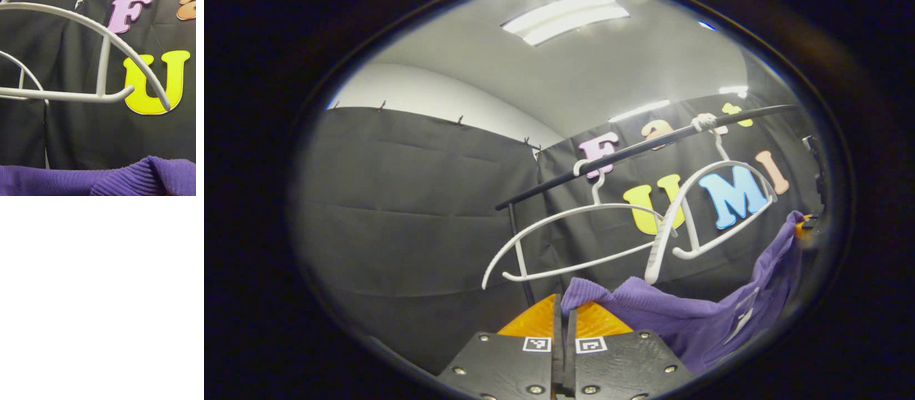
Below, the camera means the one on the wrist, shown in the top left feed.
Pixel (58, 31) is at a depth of 1.22 m.
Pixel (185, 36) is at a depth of 0.74 m.
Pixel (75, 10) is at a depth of 1.31 m.
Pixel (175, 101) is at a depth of 0.68 m.
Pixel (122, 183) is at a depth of 0.12 m.
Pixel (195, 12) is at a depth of 0.74 m.
